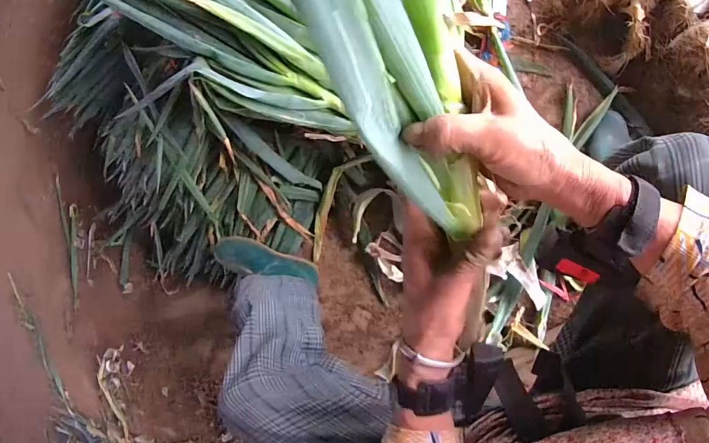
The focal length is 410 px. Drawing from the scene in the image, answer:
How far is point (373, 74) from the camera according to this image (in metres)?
0.198

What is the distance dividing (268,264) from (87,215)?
0.959m

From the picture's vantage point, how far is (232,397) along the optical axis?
466 mm

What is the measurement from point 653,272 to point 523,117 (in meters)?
0.150

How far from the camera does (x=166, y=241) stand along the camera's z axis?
42.88 inches

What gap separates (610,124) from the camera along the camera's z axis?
62.0 centimetres

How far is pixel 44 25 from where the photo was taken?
4.885ft

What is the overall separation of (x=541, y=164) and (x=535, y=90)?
0.600m

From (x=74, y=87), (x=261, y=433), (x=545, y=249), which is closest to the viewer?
(x=545, y=249)

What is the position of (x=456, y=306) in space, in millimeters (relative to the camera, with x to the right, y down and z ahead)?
(74, 64, 289)

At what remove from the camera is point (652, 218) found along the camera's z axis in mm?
205

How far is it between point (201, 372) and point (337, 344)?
1.506 feet

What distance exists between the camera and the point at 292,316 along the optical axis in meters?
0.625

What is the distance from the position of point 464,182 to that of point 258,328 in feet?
1.417

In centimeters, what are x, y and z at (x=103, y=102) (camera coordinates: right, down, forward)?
(-68.8, -29.2, 91.0)

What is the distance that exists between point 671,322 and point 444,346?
7.46 inches

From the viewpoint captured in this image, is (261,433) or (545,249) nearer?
(545,249)

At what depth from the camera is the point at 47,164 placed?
145.4 centimetres

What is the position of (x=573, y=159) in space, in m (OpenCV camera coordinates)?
(0.134, -0.033, 0.220)

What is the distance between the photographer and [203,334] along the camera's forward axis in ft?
3.511

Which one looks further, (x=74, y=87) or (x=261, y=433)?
(x=74, y=87)

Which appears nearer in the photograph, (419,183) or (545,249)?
(419,183)

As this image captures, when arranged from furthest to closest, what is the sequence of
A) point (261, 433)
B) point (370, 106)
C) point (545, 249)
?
1. point (261, 433)
2. point (545, 249)
3. point (370, 106)
